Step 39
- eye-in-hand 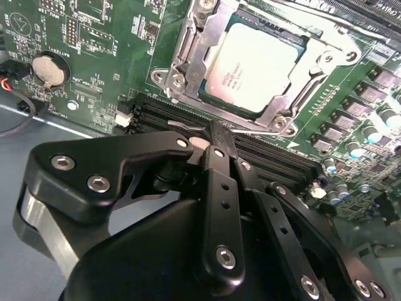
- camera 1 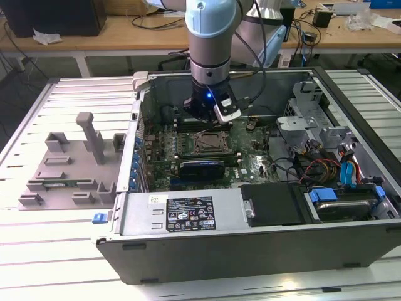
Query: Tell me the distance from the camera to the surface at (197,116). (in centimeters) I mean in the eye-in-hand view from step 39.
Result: I'd say 17.1 cm.
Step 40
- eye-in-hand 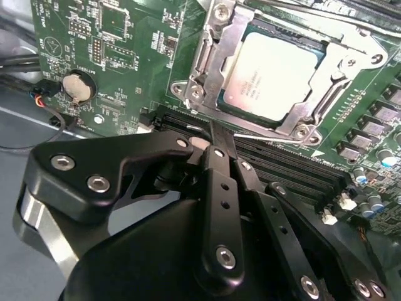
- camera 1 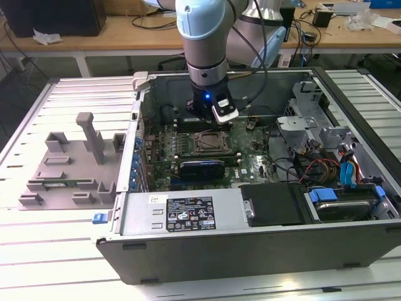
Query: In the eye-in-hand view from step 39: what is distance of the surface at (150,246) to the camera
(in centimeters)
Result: It's about 6.7 cm away.
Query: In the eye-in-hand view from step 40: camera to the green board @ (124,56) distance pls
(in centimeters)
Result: Somewhere near 15.4 cm.
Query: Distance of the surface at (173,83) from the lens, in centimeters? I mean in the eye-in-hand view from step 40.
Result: Approximately 15.7 cm.
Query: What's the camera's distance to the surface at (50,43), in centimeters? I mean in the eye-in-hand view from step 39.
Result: Estimated at 15.0 cm.
